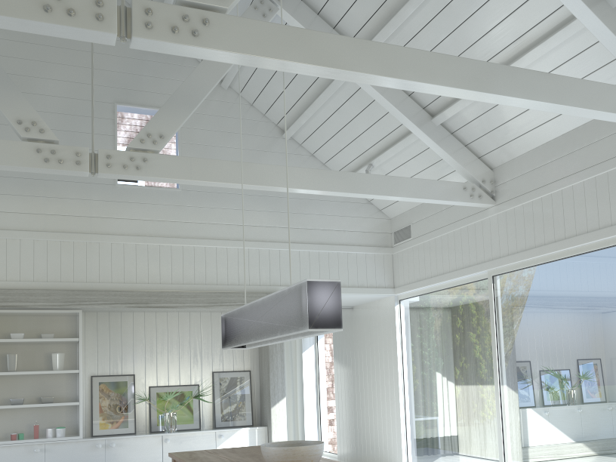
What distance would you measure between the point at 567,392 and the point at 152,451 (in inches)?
181

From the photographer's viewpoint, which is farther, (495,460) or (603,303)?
(495,460)

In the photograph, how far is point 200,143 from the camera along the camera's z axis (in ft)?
27.7

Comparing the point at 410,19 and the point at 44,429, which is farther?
the point at 44,429

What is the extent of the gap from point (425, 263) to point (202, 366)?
3061 mm

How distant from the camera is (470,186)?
6978 mm

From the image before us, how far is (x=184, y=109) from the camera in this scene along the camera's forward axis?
602 centimetres

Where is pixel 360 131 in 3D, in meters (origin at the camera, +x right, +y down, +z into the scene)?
(0.62, -1.15, 7.96)

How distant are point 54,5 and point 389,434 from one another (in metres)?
7.11

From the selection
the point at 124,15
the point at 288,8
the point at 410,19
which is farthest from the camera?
the point at 288,8

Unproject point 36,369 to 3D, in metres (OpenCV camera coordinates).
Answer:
(-3.13, 1.60, 7.65)

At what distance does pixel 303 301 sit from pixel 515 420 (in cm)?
392

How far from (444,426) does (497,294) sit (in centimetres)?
191

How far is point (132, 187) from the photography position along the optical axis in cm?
802

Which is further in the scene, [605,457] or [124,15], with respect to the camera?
[605,457]

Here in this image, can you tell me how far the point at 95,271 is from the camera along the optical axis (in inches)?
302

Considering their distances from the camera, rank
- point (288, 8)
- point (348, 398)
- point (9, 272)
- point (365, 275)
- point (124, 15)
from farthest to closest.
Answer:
point (348, 398)
point (365, 275)
point (9, 272)
point (288, 8)
point (124, 15)

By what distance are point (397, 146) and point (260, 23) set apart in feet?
13.3

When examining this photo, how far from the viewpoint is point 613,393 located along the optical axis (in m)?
5.40

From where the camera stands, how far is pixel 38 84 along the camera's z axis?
7903mm

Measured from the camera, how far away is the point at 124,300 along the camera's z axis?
762cm

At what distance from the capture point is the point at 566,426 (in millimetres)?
5863

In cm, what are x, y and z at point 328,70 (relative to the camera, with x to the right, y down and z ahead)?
(12, -91, 394)
